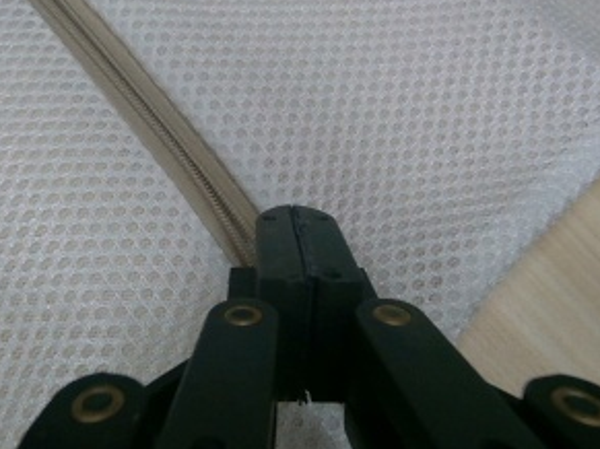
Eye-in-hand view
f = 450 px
### Please determine how far apart the spot at column 359, row 421 and the zipper tape at pixel column 135, row 99 are. [cm]
9.8 cm

### the spot at column 275, row 258 further from lens than the spot at column 211, row 89
(Y/N)
N

### So how far is the spot at column 275, row 258 from the spot at column 211, row 89, in cm?
6.6 cm

### the depth at the zipper tape at pixel column 135, row 99, in cm?
11.9 cm

### Of the spot at column 244, row 176 and the spot at column 359, row 421, which lies nearer to the camera?
the spot at column 359, row 421

### how far between the spot at column 244, row 176 and the spot at column 219, row 91
[cm]
2.5 cm

### Please verify whether the lens is less than 30 cm from the spot at column 13, row 25. (Y/N)
Y

